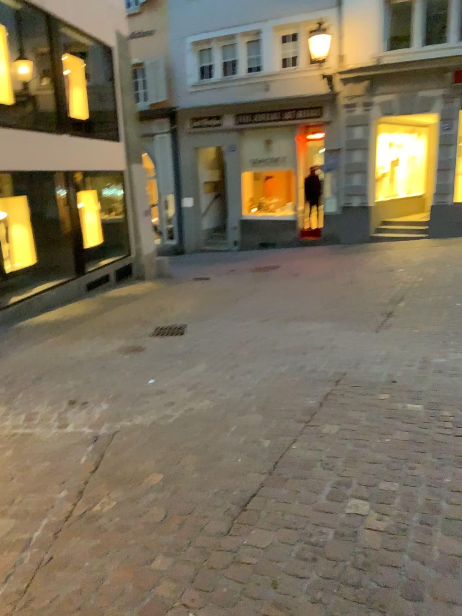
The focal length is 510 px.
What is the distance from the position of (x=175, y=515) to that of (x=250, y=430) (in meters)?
0.88

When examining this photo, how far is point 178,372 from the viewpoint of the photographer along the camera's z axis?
172 inches

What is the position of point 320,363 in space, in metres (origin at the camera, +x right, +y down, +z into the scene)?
(0.74, 0.51, 4.18)

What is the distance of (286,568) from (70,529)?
1.01 meters

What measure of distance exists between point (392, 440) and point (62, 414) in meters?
2.24

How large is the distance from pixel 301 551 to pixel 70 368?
127 inches

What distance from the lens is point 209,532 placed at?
216 centimetres

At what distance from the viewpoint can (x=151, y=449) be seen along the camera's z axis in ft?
9.77

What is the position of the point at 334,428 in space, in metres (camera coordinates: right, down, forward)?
(0.61, 0.74, 2.98)

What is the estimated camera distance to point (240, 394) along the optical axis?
3.72 m

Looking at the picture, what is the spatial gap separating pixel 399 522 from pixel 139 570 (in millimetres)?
1045

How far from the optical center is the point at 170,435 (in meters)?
3.15

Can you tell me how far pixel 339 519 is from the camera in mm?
2125

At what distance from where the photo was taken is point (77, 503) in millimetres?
2494

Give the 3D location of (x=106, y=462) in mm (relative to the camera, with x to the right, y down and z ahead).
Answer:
(-698, 904, 2879)

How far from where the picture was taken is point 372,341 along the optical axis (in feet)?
15.1

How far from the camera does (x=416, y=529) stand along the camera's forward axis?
6.56ft
